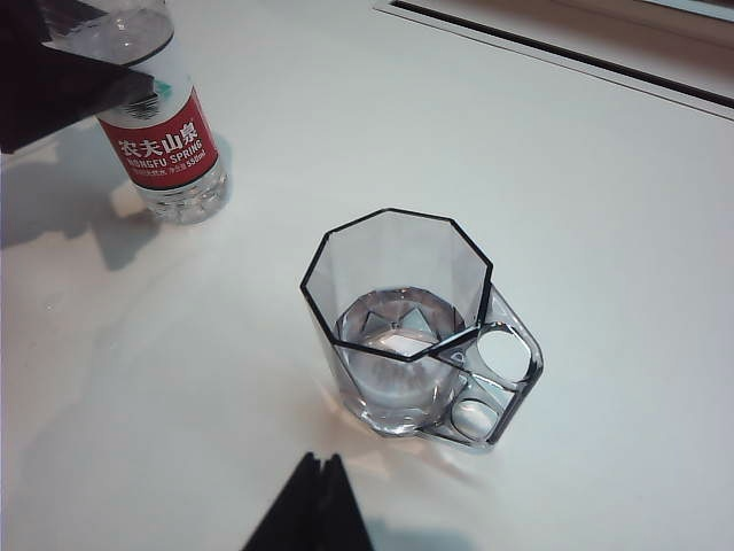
In this image, the depth of point (x=688, y=196) is roughly 395 mm.
Relative to the camera, point (x=613, y=305) sits at a depth of 330 mm.
The depth at point (x=576, y=254) is 356 mm.
Point (x=514, y=440) has a depth from the camera of 277 mm.
